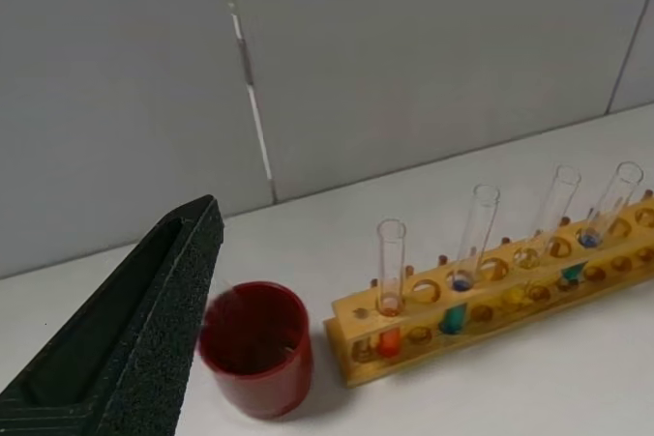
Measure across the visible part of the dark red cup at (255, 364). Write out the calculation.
Real size ≈ 10.6 cm
Edges: (248, 282), (261, 418)
Size in the image = √((261 - 248)² + (418 - 282)²) = 137 px
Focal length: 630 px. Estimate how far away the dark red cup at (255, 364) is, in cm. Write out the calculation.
Distance from the camera = focal length · real size / size in the image = 630 · 10.6 / 137 = 48.7 cm
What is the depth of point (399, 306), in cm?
46.2
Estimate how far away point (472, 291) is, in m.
0.482
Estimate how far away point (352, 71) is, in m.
0.549
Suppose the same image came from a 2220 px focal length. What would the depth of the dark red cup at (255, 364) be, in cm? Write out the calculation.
Distance from the camera = focal length · real size / size in the image = 2220 · 10.6 / 137 = 171.8 cm
